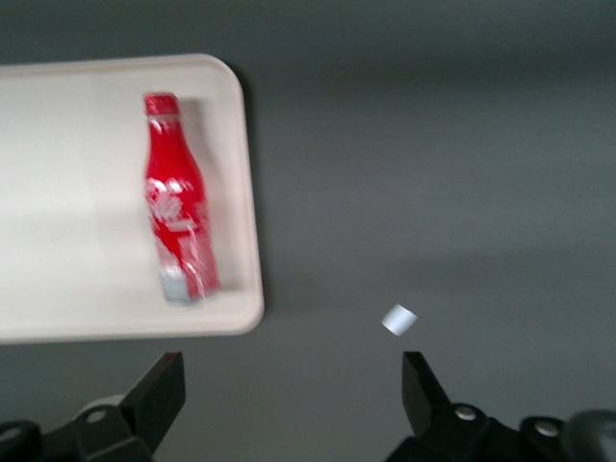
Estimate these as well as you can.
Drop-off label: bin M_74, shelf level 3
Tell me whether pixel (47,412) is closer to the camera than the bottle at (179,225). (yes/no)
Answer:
no
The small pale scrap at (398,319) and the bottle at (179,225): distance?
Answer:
240 mm
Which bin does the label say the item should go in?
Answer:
The label says it should go in bin M_74.
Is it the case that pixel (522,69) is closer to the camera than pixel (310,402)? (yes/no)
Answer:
yes
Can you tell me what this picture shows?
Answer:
A red bottle lies on a pale tray, with a small whitish piece off to the side and dark gripper fingers at the bottom edge.
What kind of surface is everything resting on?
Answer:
Everything rests on a plain, dark grey surface.
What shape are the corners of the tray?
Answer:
The tray's visible corners are rounded.
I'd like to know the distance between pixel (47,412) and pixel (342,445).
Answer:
340 mm
